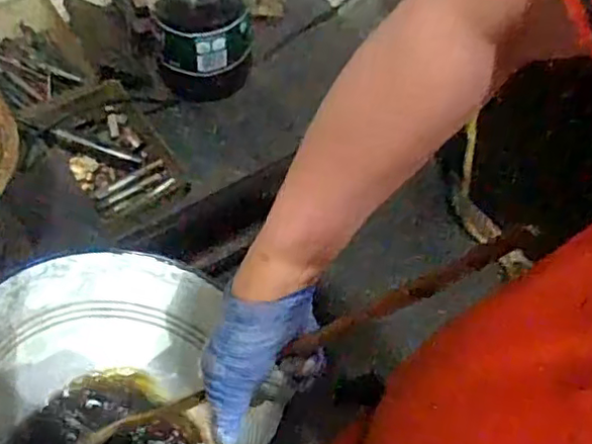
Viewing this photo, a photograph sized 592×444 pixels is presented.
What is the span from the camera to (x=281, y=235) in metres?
0.39

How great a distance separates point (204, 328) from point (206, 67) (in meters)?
0.67

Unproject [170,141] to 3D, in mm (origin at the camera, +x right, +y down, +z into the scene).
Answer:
(-226, -132, 1131)

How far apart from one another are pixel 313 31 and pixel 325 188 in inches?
39.90

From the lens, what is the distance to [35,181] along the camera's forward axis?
3.319ft

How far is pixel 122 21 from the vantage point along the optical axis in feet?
4.17

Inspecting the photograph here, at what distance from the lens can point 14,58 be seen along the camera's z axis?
116.7cm

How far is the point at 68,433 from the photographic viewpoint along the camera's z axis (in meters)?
0.55

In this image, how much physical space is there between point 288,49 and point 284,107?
0.424 feet

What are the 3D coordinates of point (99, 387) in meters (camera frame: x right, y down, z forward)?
(-0.195, 0.165, 0.586)

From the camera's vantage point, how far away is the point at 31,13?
1226mm

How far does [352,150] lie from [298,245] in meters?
0.07

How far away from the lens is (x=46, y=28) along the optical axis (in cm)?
123.9

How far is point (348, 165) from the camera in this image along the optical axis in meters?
0.37

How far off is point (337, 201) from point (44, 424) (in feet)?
1.20

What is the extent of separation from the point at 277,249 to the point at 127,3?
101.6cm

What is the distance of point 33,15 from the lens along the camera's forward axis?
1.23 meters

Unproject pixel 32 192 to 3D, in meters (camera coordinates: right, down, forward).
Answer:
(-0.427, -0.040, 1.005)
